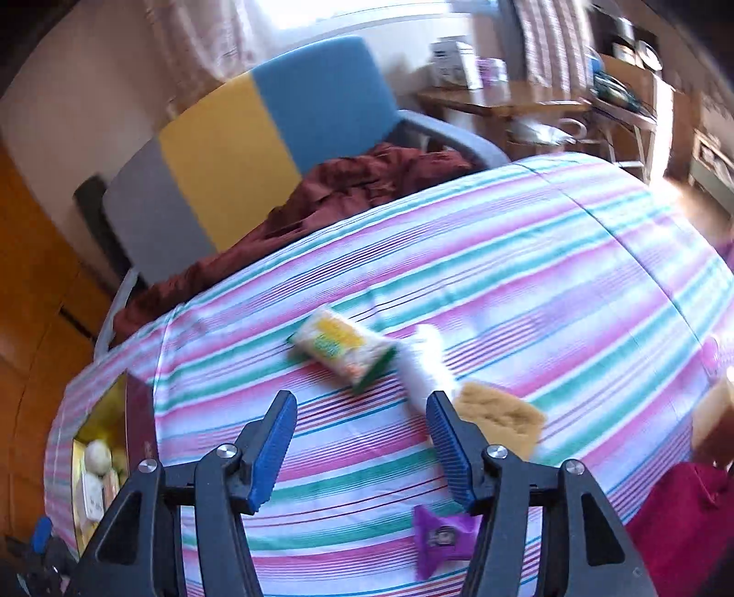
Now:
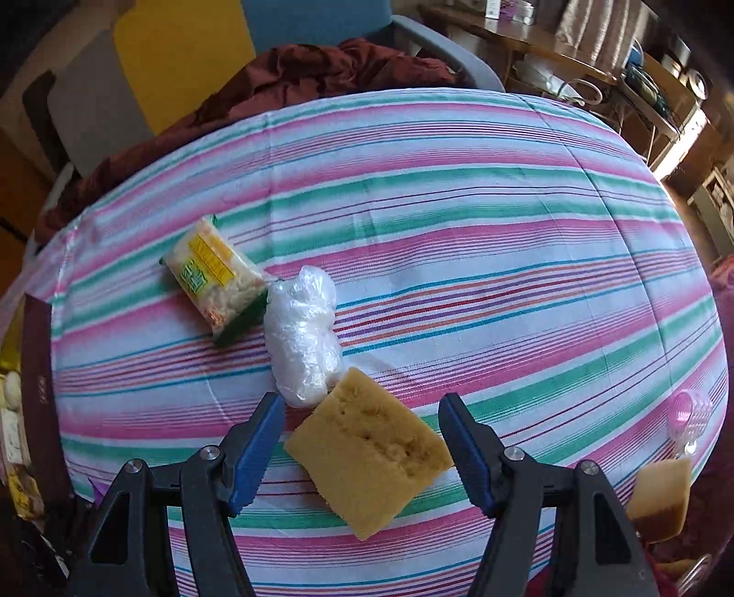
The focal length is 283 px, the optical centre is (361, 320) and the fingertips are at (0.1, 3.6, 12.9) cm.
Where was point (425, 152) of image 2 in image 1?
[471, 235]
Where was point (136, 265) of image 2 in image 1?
[256, 348]
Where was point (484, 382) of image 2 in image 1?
[551, 377]
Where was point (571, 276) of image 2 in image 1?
[592, 290]
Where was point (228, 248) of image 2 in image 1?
[351, 325]
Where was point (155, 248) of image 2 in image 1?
[274, 334]
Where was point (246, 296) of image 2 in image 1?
[375, 354]
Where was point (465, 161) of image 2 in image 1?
[499, 234]
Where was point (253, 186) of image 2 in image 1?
[352, 281]
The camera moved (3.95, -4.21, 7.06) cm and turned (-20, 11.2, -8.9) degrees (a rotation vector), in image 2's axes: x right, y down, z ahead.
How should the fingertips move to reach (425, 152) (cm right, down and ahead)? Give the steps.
In image 1: (471, 235)
Lens distortion: too large to triangulate
Depth by eye ≈ 21.2 cm
Right of the camera ≈ 5.7 cm
Down from the camera ≈ -14.8 cm
From the fingertips = (right, down, depth) - fingertips = (5.7, -14.8, 21.2) - (0.1, 3.6, 12.9) = (5.6, -18.4, 8.3) cm
Would closing now pinch that exact spot? no
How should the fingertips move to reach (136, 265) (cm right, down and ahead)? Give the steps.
In image 1: (256, 348)
Lens distortion: too large to triangulate
Depth by eye ≈ 20.1 cm
Right of the camera ≈ -21.3 cm
Down from the camera ≈ -5.2 cm
From the fingertips = (right, down, depth) - fingertips = (-21.3, -5.2, 20.1) - (0.1, 3.6, 12.9) = (-21.4, -8.8, 7.2) cm
Would closing now pinch that exact spot? no
